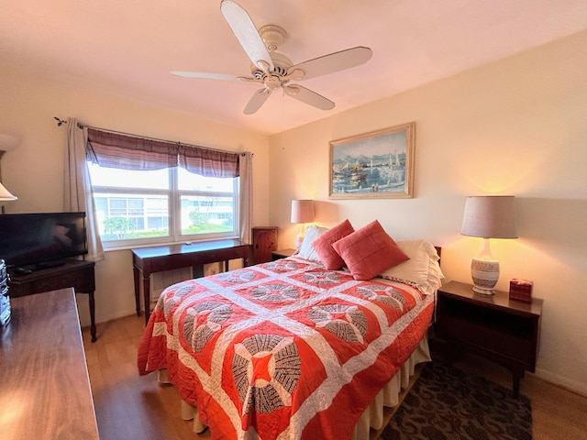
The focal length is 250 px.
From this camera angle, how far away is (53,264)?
2.16m

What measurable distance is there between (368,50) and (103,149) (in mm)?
2708

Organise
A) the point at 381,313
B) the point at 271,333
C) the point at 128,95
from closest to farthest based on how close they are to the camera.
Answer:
the point at 271,333, the point at 381,313, the point at 128,95

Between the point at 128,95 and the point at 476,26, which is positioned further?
the point at 128,95

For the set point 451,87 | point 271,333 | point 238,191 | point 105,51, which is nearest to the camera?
point 271,333

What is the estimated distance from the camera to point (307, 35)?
1.67 metres

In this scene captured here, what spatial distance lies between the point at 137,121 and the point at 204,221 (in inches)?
57.0

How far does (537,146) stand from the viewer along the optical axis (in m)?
1.85

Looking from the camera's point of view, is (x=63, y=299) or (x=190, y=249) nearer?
(x=63, y=299)

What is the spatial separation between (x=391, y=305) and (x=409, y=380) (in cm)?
72

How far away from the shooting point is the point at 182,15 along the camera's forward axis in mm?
1506

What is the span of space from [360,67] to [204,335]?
229 cm

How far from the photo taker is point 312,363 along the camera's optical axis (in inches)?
41.2

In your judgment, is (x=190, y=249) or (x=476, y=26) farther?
(x=190, y=249)

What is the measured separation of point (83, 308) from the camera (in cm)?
255

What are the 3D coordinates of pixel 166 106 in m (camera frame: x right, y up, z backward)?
(-1.52, 1.36, -2.94)

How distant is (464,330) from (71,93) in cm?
412

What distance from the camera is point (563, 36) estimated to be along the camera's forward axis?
171cm

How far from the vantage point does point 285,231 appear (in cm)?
394

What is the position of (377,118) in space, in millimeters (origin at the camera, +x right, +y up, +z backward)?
(935, 1129, -2730)

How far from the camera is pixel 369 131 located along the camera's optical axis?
2.80m

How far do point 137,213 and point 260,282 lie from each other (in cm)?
198

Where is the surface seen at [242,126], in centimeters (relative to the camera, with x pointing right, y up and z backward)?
(-76, 138, -364)
